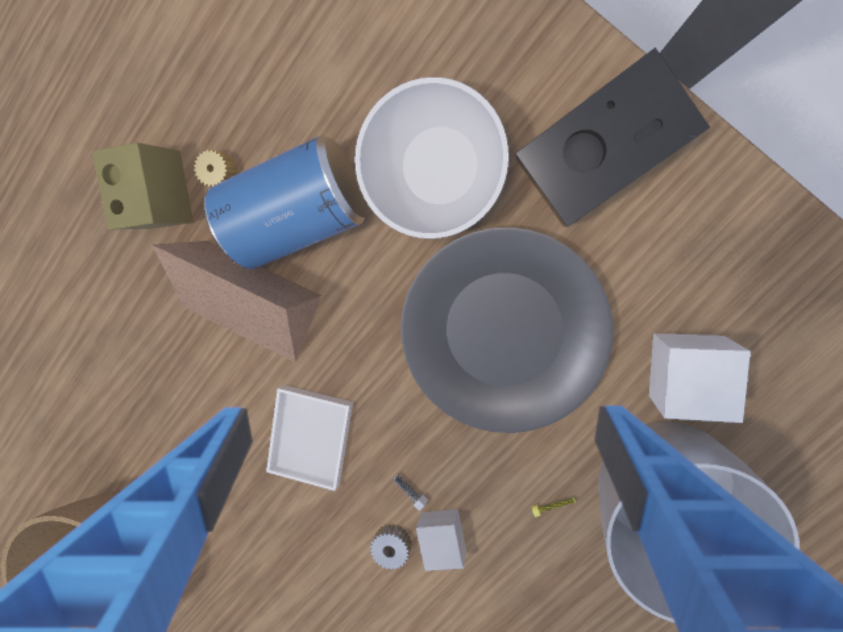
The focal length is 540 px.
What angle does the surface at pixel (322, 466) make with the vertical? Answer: 90 deg
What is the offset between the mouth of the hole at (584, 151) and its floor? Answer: 0.7 in
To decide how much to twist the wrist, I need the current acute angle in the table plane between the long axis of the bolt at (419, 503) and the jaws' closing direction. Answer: 45 deg
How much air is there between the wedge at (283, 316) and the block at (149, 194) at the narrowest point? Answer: 0.8 in
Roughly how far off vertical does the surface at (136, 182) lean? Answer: 90 deg
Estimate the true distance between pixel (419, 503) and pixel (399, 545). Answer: 1.8 in
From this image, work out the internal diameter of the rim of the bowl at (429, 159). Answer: 4.2 in
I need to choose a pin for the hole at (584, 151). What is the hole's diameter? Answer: 1.2 in
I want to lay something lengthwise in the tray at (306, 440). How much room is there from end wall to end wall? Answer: 3.2 in
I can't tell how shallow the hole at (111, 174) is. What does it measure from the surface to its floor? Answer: 0.3 in
